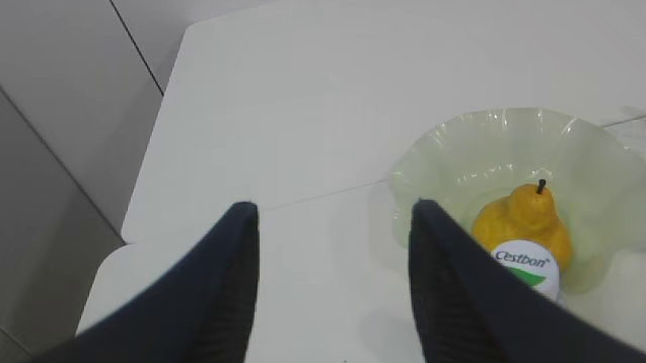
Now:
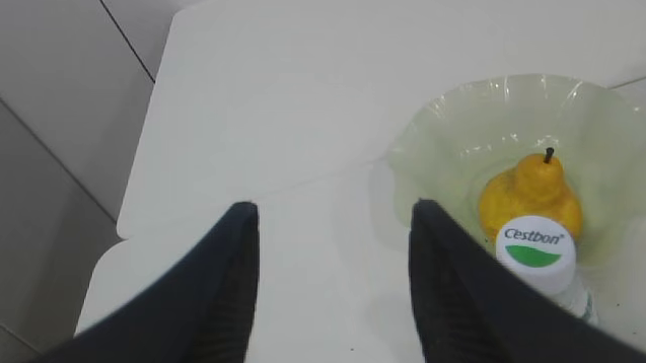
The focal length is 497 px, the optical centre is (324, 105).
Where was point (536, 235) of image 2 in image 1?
[525, 258]
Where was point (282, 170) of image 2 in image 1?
[285, 186]
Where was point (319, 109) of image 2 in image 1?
[324, 128]
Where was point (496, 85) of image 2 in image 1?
[495, 116]
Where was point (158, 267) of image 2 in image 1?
[161, 273]
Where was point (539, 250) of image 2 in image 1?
[526, 272]
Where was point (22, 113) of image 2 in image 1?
[30, 115]
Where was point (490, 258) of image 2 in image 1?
on the gripper
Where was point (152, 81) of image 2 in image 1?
[161, 93]
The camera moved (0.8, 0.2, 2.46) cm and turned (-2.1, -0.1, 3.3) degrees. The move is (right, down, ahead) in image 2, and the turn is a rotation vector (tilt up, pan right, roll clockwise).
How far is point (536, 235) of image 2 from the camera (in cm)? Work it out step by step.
Match in image 1: (525, 258)
Lens distortion: small
Without the rotation = (525, 258) rotated by (2.1, 0.1, -3.3) degrees = (532, 227)
Disparity in y = 227 - 235 = -8 px, too small to triangulate
Estimated depth ≈ 21.8 cm
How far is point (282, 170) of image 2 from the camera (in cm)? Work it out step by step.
Match in image 1: (285, 186)
Lens distortion: small
Without the rotation = (285, 186) rotated by (2.1, 0.1, -3.3) degrees = (290, 169)
Disparity in x = 290 - 282 = 8 px, too small to triangulate
Estimated depth ≈ 56.5 cm
